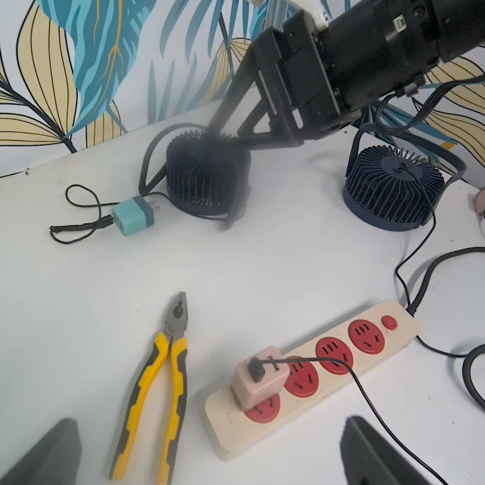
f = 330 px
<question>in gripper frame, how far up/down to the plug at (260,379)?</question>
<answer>Down: 10.8 cm.</answer>
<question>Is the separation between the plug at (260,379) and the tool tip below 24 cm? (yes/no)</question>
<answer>Yes.</answer>
